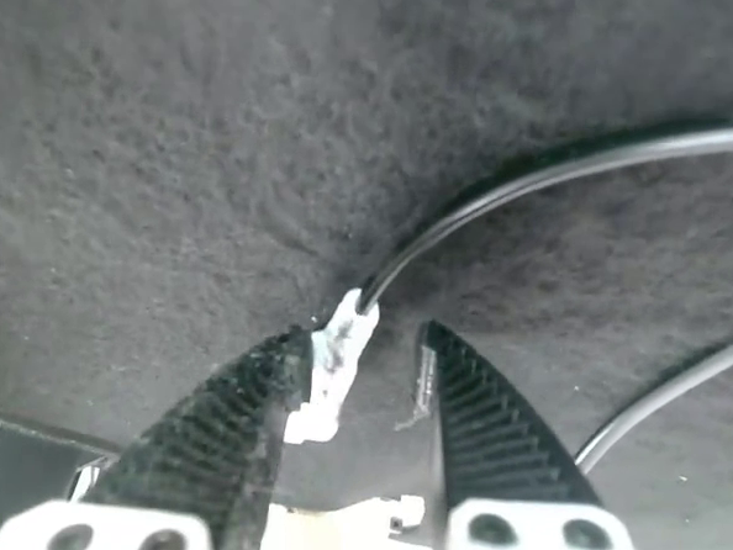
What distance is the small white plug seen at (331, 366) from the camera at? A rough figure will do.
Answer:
approximately 13 cm
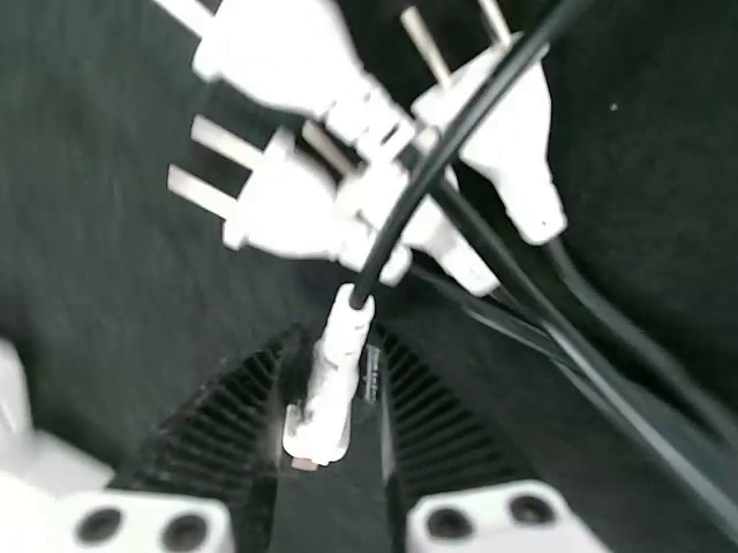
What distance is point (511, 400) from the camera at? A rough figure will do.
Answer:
approximately 13 cm
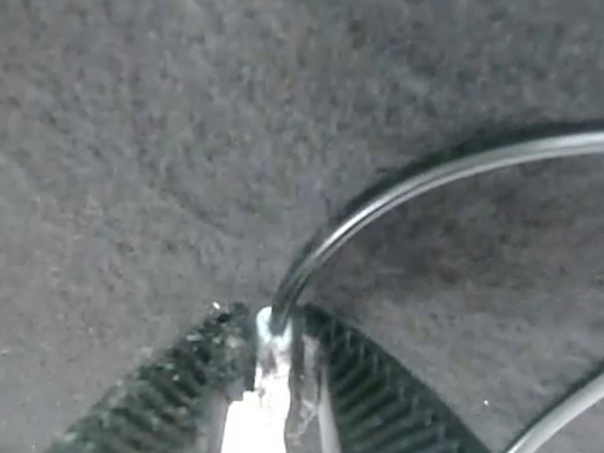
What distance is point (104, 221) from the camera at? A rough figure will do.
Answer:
approximately 13 cm
